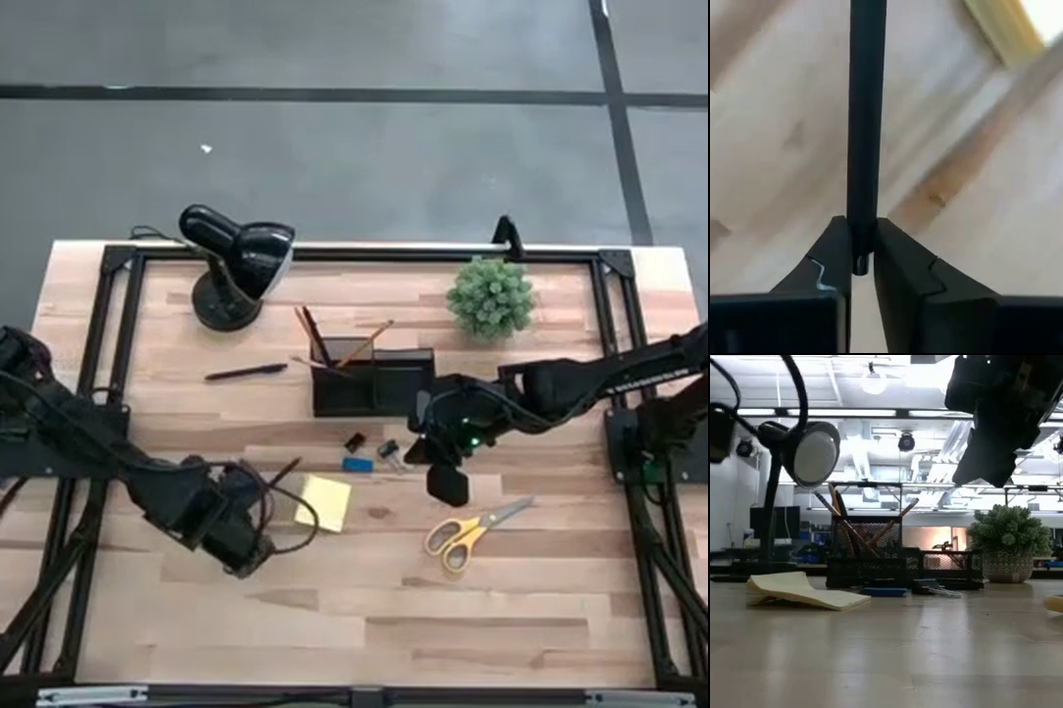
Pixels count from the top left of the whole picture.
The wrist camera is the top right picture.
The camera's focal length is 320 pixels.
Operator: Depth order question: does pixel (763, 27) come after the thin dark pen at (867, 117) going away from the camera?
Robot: yes
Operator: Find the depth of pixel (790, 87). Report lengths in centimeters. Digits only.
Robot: 12.5
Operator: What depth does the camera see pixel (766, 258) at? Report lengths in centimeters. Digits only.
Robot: 13.2
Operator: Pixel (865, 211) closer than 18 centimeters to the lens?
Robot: yes
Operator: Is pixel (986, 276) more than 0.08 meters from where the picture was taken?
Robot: yes
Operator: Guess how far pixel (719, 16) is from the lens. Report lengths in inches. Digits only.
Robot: 4.6
